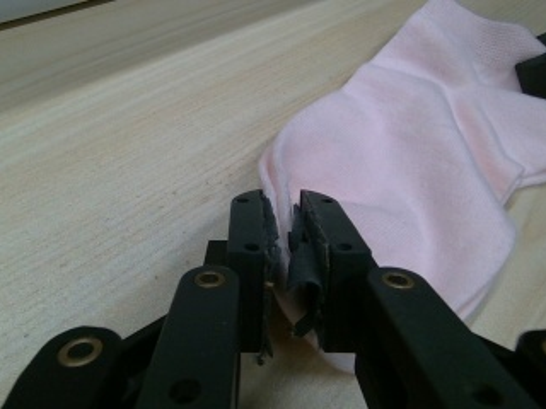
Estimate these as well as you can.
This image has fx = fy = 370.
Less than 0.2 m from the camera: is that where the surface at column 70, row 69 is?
Yes
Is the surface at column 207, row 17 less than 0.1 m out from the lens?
No
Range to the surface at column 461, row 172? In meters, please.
0.122 m
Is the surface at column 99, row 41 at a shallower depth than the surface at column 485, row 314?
No
